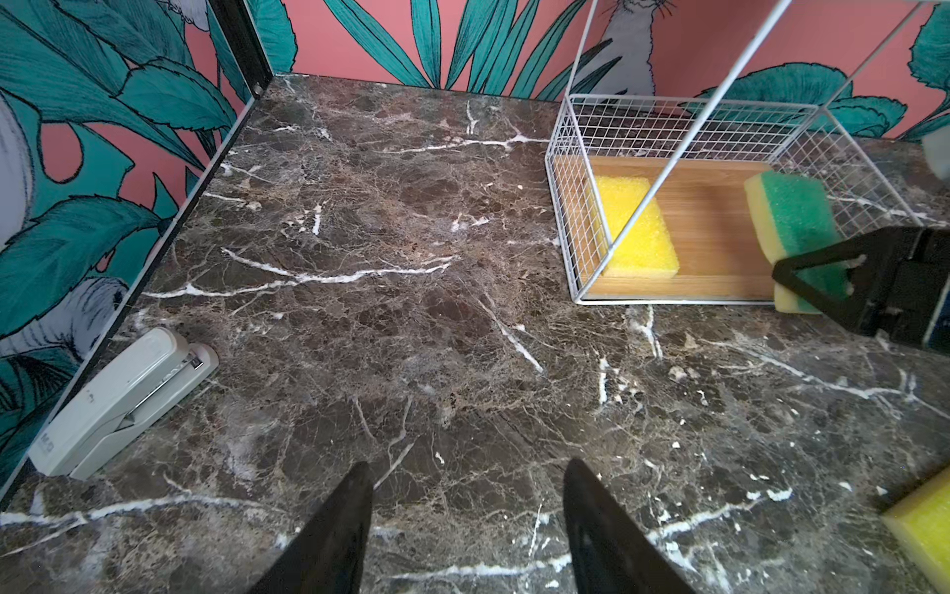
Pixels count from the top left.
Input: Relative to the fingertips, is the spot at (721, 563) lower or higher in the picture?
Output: lower
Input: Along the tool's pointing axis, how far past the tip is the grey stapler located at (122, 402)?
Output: roughly 11.1 centimeters
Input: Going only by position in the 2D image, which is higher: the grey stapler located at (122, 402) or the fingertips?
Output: the grey stapler located at (122, 402)
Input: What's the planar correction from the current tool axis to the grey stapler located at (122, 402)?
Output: 23.1 centimeters left and 8.0 centimeters down
